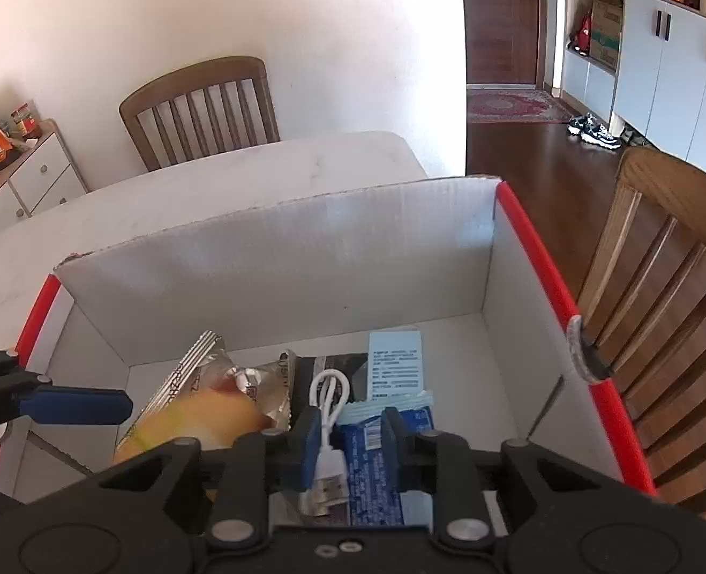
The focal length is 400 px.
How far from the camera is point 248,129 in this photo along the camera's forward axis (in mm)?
1082

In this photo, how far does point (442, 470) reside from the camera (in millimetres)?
76

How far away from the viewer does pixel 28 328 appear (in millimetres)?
176

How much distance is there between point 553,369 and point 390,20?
1.10 meters

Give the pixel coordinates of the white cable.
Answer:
(329, 412)

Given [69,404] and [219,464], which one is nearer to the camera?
[219,464]

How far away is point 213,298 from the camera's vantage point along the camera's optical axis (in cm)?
23.9

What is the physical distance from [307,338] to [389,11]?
1025 mm

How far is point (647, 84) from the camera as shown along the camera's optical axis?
1.44 m

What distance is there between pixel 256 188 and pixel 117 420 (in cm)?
31.9

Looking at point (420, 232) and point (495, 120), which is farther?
point (495, 120)

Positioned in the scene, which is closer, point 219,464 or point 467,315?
point 219,464

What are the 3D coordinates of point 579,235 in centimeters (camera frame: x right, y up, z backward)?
(91.8, 22.7, -142.8)

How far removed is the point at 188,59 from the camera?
37.01 inches

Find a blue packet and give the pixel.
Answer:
(377,471)

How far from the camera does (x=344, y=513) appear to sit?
0.493 ft

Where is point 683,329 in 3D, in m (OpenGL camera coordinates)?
(0.447, -0.045, -0.400)

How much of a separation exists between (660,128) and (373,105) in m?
1.56

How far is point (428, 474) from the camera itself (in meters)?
0.09
